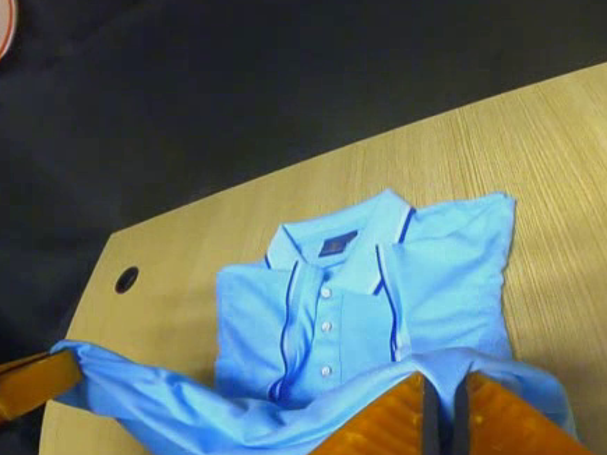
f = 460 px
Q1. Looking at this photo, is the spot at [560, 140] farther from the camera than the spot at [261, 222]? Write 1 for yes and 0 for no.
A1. 0

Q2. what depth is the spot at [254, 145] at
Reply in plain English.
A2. The scene depth at the spot at [254, 145] is 57.2 cm.

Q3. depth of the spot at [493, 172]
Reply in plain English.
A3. The estimated depth of the spot at [493, 172] from the camera is 39.9 cm.

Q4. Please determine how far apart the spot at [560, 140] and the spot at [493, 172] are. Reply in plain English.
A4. The direct distance between the spot at [560, 140] and the spot at [493, 172] works out to 7.9 cm.

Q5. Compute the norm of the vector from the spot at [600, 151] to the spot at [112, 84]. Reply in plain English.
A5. Between the spot at [600, 151] and the spot at [112, 84], the distance is 53.9 cm.

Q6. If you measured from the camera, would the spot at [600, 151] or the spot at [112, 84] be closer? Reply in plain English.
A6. Of the spot at [112, 84] and the spot at [600, 151], the one nearer the lens is the spot at [600, 151].

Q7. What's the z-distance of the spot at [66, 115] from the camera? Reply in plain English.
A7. Judging by eye, the spot at [66, 115] is 52.2 cm from the camera.

